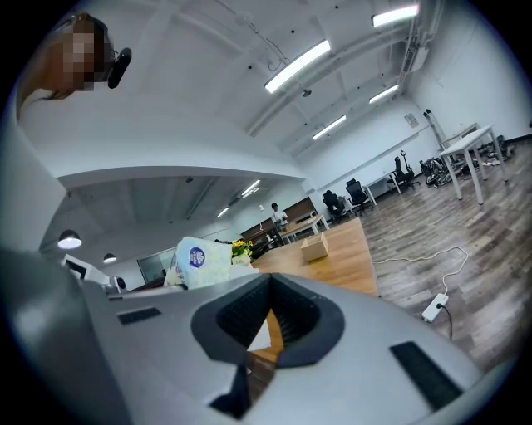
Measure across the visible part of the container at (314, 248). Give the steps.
Actual size ≈ 13.4 cm
Edges: (302, 252), (327, 243)
Size in the image = √((327 - 302)² + (252 - 243)²) = 27 px
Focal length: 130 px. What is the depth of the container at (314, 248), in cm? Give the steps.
Depth = focal length × actual size / size in the image = 130 × 13.4 / 27 = 64.5 cm
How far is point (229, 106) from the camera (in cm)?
225.1
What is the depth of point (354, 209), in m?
4.540
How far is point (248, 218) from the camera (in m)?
7.103
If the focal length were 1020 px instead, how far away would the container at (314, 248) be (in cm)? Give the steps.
Depth = focal length × actual size / size in the image = 1020 × 13.4 / 27 = 506.2 cm
